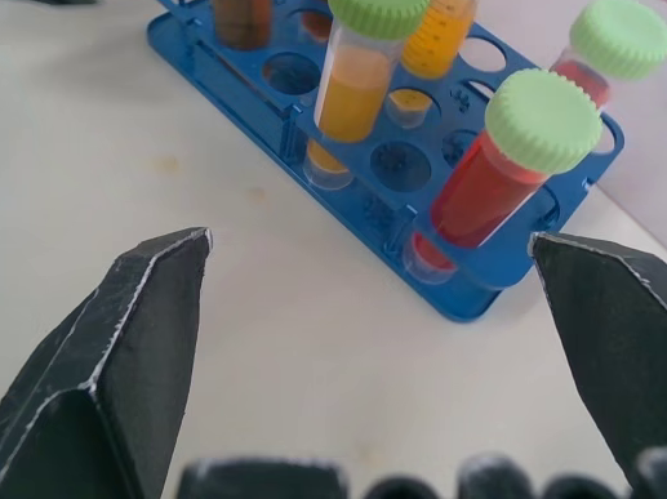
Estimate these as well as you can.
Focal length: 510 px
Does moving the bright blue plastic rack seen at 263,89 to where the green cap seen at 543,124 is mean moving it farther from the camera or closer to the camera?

closer

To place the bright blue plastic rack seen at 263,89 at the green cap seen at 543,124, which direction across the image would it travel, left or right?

right

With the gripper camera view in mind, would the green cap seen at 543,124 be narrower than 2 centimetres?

no

